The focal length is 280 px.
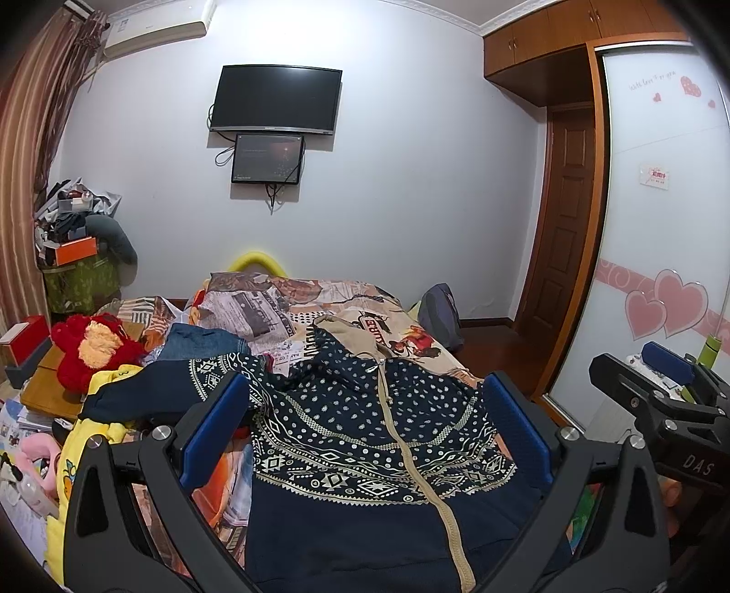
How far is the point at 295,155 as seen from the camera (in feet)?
4.51

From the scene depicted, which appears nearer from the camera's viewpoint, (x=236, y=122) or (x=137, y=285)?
(x=236, y=122)

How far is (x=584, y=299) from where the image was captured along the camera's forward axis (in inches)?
40.36

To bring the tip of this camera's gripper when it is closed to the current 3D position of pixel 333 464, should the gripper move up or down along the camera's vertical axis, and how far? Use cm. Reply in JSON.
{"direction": "down", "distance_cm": 20.3}

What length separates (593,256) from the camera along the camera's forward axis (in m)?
0.95

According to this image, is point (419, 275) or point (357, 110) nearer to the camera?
point (357, 110)

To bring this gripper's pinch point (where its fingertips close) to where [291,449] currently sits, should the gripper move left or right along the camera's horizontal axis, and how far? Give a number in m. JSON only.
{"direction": "left", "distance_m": 0.111}

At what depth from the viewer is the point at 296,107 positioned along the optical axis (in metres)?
1.27

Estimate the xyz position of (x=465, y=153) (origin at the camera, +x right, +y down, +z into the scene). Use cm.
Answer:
(69.9, -99.5, 169.6)

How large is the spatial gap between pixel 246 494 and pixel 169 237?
5.276 ft

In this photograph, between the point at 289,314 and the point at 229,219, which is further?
the point at 229,219

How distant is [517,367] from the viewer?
1.68 metres

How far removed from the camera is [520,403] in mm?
86

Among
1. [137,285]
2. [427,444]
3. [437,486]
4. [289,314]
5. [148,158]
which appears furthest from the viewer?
[137,285]

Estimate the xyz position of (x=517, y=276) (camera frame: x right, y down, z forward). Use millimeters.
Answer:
(1347, -166, 2219)

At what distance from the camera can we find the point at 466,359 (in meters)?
1.74

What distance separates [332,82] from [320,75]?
0.288ft

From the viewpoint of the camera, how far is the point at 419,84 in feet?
4.72

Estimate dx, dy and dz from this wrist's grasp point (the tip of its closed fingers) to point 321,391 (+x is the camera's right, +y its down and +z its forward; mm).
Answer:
(-86, 155, 399)

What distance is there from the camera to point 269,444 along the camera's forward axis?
37.3 cm

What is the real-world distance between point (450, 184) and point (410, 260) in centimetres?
60.7

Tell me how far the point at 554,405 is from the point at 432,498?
1.28 meters

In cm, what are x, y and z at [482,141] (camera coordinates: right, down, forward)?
(85.0, -112.0, 169.3)

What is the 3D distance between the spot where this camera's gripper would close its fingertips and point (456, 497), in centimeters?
26.2

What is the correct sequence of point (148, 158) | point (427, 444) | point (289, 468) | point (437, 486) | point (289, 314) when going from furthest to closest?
point (148, 158)
point (289, 314)
point (427, 444)
point (289, 468)
point (437, 486)

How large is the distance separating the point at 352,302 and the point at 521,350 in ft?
5.40

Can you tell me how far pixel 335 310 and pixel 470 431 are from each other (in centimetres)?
59.8
